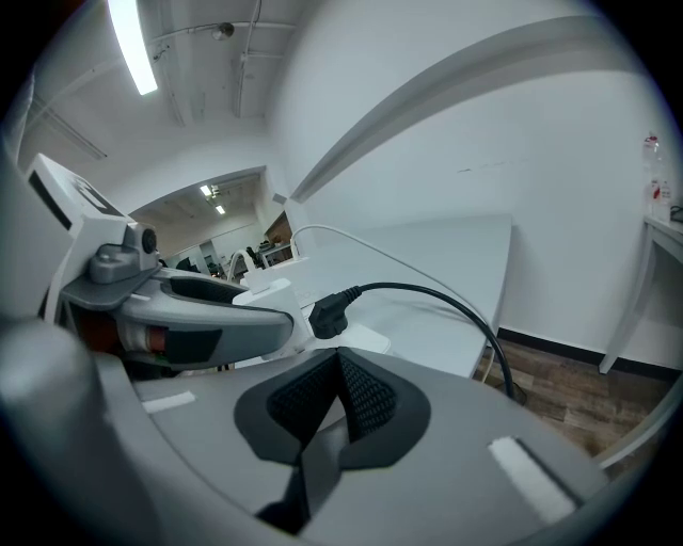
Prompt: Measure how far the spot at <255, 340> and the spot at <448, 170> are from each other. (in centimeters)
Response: About 105.1 centimeters

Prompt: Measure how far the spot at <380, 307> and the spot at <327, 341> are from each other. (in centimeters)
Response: About 11.5 centimeters

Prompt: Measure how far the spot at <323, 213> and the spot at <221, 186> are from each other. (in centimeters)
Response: About 391.6 centimeters

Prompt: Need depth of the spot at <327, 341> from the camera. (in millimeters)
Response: About 141 millimeters

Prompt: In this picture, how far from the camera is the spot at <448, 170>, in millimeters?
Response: About 688 millimeters

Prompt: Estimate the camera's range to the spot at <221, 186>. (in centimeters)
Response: About 360.3 centimeters

